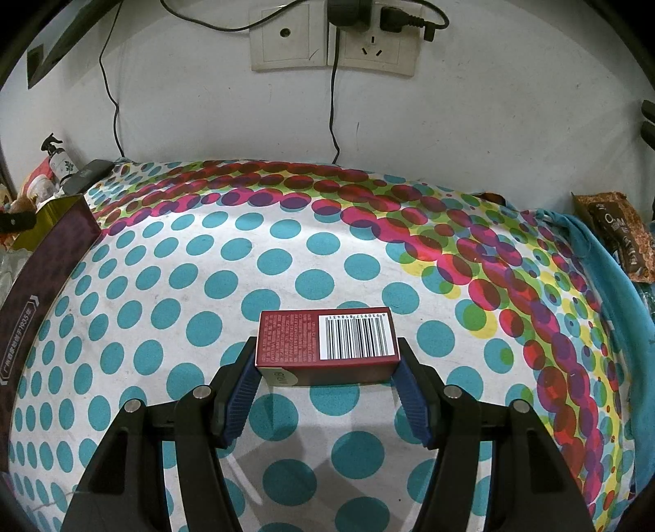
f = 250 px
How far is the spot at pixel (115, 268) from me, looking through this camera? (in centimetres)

16.8 centimetres

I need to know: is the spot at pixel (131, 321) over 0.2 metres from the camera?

no

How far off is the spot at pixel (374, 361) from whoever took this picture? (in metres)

0.099 metres

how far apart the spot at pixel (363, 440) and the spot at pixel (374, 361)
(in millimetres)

42 millimetres

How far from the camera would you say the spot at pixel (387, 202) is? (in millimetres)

223 millimetres

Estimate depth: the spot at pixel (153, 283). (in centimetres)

15.9 centimetres

